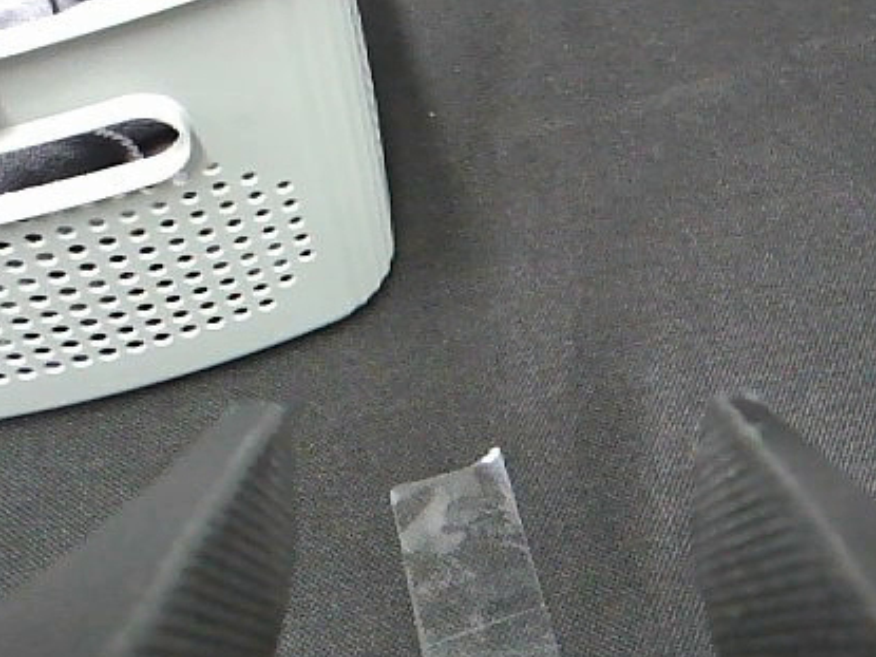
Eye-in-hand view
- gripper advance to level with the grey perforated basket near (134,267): 0.236 m
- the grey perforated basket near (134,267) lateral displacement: left: 0.122 m
